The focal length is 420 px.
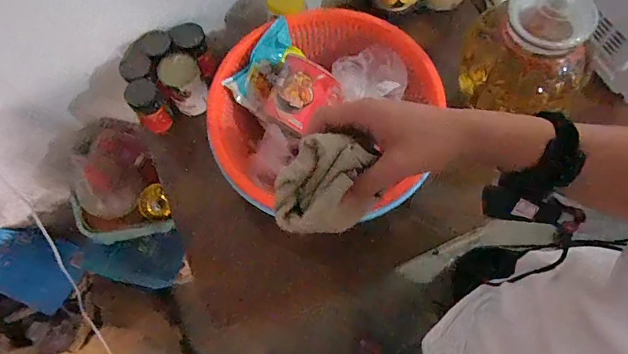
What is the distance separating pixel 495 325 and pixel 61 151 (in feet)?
3.173

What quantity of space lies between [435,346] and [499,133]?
13.58 inches

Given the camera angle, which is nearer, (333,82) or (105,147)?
(333,82)

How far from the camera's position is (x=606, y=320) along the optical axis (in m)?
0.317

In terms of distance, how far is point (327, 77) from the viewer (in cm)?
67.3

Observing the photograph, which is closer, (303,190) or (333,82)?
(303,190)

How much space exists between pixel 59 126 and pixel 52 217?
369mm

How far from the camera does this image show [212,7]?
83.9cm

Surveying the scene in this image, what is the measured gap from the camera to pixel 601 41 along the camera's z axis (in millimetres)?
805

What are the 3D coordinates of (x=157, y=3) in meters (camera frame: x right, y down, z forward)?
(-0.311, -0.343, 0.832)

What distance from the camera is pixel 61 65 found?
829 millimetres

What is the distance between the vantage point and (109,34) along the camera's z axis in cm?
83.7

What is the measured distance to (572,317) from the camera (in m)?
0.367

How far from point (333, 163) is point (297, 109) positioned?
0.350 m

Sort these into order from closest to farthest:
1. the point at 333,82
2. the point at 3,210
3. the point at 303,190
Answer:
1. the point at 303,190
2. the point at 333,82
3. the point at 3,210

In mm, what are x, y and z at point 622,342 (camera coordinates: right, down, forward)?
(209, 112, 284)

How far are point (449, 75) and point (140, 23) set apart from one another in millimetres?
750

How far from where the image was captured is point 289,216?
1.189 ft

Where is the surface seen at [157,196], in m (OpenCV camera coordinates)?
(-0.361, 0.045, 0.963)

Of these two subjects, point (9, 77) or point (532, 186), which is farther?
point (9, 77)

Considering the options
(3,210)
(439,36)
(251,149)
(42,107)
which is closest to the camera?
(251,149)

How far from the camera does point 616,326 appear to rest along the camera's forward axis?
0.987 ft

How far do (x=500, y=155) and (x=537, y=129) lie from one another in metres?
0.037
